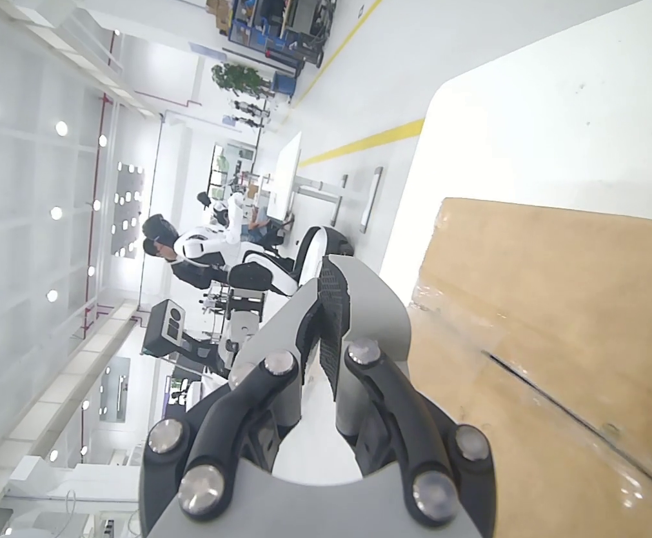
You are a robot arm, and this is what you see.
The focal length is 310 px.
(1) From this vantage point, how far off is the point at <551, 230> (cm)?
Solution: 21.3 cm
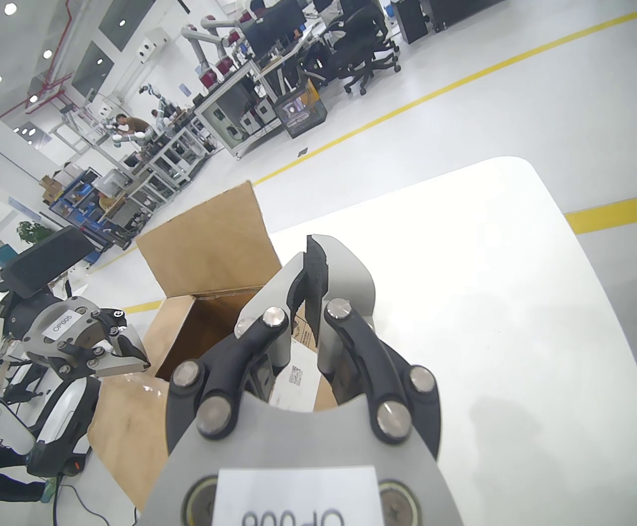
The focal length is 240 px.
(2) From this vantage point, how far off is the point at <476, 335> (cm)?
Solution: 27.3 cm
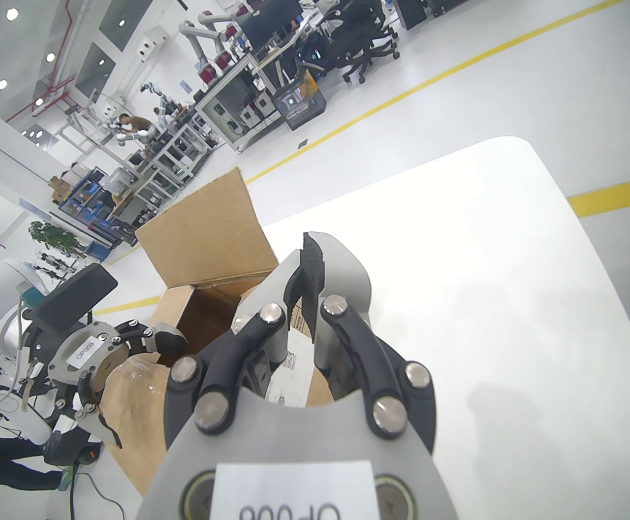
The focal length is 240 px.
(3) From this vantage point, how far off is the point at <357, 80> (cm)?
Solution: 265.8 cm
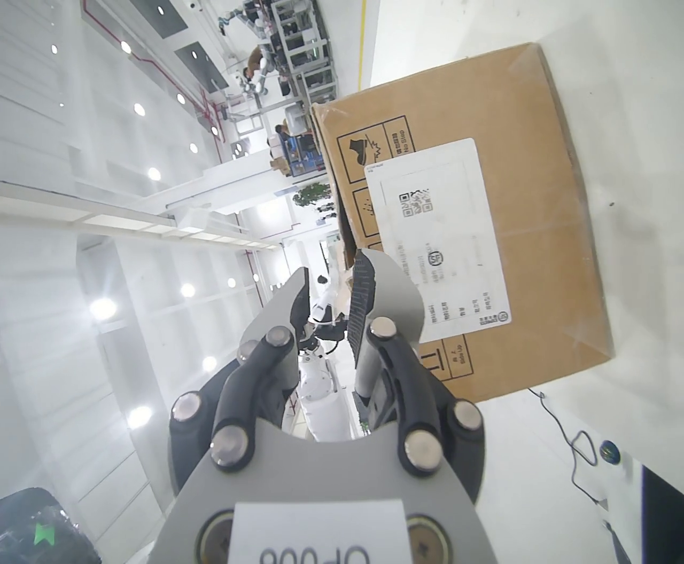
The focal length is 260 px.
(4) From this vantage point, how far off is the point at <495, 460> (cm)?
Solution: 196.0 cm
